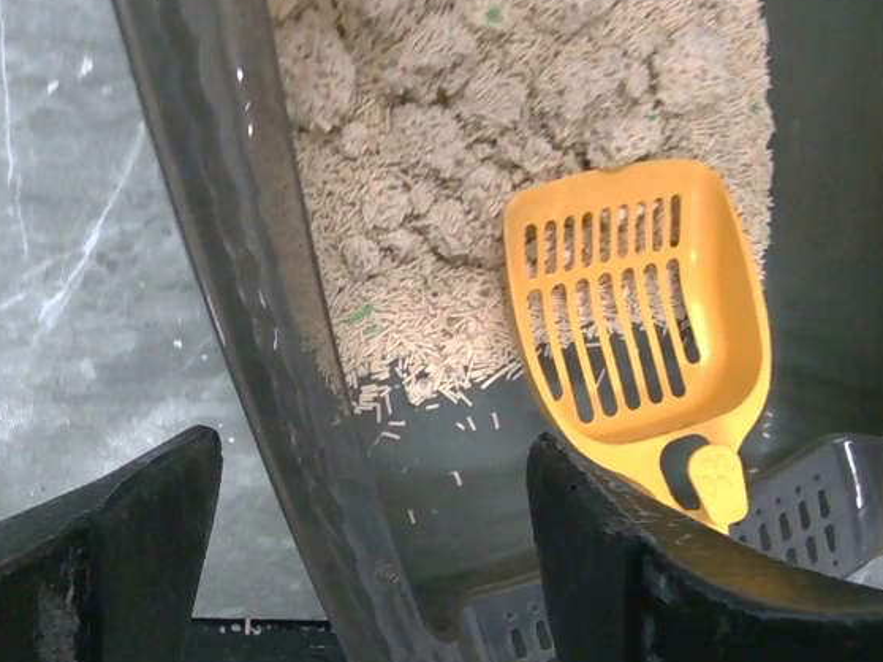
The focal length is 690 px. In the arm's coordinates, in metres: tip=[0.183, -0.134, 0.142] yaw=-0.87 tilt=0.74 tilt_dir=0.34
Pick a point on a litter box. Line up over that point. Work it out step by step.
Litter box: pixel (416, 547)
Spot straight below the gripper: (327, 392)
Gap right in the picture ≈ 0.057 m
Gap up in the picture ≈ -0.095 m
Picture right, in the arm's axes = (cos(yaw), sin(yaw)) = (cos(-0.87), sin(-0.87)) = (0.645, -0.764)
Picture up, in the arm's axes = (-sin(yaw), cos(yaw)) = (0.764, 0.645)
Move = gap right * picture right + gap up * picture up = 0.057 * (0.645, -0.764) + (-0.095) * (0.764, 0.645) = (-0.036, -0.105) m
Goal = tip + move = (0.183, -0.134) + (-0.036, -0.105) = (0.147, -0.239) m
Length of the move = sqrt((-0.036)^2 + (-0.105)^2) = 0.111 m
Lined up before moving (within 0.02 m)? 0.111 >= 0.02, so no
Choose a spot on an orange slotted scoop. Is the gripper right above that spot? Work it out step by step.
Orange slotted scoop: pixel (625, 246)
Spot straight below the gripper: (327, 392)
Gap right in the picture ≈ 0.139 m
Gap up in the picture ≈ 0.038 m
Picture right, in the arm's axes = (cos(yaw), sin(yaw)) = (cos(-0.87), sin(-0.87)) = (0.645, -0.764)
Picture up, in the arm's axes = (-sin(yaw), cos(yaw)) = (0.764, 0.645)
Move = gap right * picture right + gap up * picture up = 0.139 * (0.645, -0.764) + 0.038 * (0.764, 0.645) = (0.119, -0.082) m
Goal = tip + move = (0.183, -0.134) + (0.119, -0.082) = (0.302, -0.216) m
Length of the move = sqrt(0.119^2 + (-0.082)^2) = 0.145 m
Lined up (within 0.02 m)? 0.145 >= 0.02, so no
